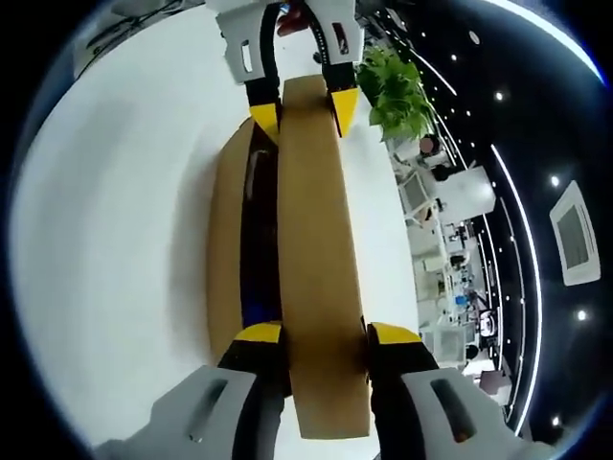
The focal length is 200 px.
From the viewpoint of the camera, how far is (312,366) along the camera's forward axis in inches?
3.38

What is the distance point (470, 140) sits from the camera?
395.3 centimetres

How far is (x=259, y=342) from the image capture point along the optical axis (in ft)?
0.258

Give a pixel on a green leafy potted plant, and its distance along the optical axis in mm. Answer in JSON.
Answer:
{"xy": [390, 84], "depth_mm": 452}

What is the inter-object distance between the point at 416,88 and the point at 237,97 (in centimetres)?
55.3

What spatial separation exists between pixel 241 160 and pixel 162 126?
0.438 ft

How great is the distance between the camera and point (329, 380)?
0.082m

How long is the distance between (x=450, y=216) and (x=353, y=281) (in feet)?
19.598

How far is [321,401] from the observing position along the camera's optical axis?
0.078 m

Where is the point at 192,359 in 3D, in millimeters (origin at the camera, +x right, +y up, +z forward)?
(-130, -130, 145)

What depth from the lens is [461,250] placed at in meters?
4.579

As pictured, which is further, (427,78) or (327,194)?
(427,78)

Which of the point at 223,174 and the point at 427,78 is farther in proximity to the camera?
the point at 427,78

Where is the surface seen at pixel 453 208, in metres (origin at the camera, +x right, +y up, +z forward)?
(3.719, 0.690, 4.691)

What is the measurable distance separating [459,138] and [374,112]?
19.761 feet

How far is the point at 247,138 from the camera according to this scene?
7.55 inches

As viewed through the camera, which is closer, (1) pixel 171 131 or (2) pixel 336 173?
(2) pixel 336 173

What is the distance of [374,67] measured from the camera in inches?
16.40
